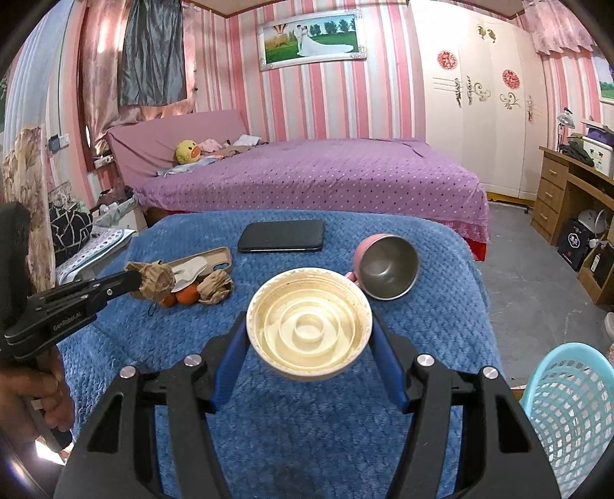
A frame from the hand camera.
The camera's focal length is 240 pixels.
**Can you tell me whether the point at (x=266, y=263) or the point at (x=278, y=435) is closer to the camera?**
The point at (x=278, y=435)

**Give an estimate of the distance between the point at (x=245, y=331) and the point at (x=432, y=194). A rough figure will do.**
964 millimetres

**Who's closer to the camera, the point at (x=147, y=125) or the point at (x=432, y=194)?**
The point at (x=432, y=194)

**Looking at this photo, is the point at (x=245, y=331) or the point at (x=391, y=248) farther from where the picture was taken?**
The point at (x=391, y=248)

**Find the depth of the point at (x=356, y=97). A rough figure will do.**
2285 millimetres

